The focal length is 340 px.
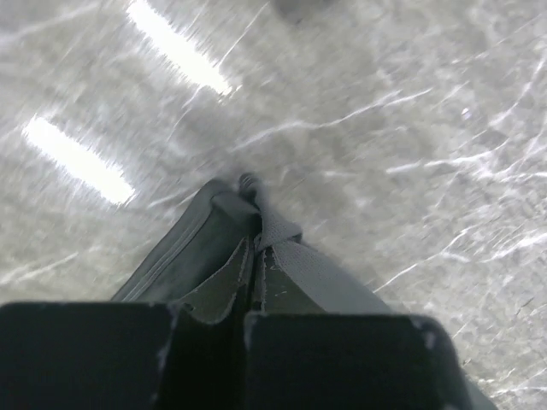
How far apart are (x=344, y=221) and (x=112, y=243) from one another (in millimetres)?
143

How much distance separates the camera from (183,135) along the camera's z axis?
0.601ft

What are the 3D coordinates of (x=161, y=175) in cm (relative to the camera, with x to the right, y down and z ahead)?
(-6.2, -1.8, 18.6)

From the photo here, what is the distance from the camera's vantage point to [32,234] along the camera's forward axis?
17.9cm

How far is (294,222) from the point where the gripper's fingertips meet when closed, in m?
0.068

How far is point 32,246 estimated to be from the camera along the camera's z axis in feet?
0.595

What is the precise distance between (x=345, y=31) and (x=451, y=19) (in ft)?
0.229

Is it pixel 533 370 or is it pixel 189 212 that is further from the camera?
pixel 533 370

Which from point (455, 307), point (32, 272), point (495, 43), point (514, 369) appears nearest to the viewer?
point (32, 272)

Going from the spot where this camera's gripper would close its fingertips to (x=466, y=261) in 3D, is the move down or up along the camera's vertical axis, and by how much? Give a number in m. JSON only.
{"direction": "down", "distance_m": 0.025}

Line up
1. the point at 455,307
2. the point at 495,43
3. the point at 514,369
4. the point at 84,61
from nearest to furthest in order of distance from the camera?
the point at 84,61, the point at 495,43, the point at 455,307, the point at 514,369

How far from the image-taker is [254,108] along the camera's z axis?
188mm

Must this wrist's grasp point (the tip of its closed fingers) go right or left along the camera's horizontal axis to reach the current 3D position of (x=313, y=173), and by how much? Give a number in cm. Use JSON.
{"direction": "right", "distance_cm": 3.1}

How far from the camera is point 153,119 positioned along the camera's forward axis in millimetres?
177

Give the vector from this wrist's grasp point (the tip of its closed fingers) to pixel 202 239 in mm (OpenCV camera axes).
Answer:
(-35, 1, 47)

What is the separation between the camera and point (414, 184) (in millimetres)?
227

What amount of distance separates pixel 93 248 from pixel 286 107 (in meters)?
0.137

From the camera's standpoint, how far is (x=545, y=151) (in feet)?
0.807

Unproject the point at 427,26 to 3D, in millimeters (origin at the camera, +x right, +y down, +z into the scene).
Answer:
(93, -108, 198)

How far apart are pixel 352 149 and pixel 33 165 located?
0.178 metres

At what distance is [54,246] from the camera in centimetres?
18.4

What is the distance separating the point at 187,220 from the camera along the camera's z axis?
0.646ft

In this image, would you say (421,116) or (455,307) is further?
(455,307)

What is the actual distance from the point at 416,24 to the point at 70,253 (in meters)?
0.240

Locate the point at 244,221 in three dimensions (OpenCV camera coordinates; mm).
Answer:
(-16, 8, 185)

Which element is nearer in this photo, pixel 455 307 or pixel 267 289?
pixel 267 289

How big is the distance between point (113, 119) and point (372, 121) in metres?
0.149
